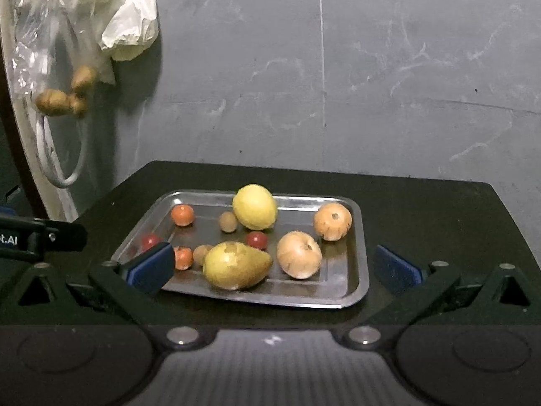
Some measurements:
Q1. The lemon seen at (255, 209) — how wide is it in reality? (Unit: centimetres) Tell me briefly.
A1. About 5.0 centimetres.

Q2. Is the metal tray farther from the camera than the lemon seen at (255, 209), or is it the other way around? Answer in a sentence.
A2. The lemon is further.

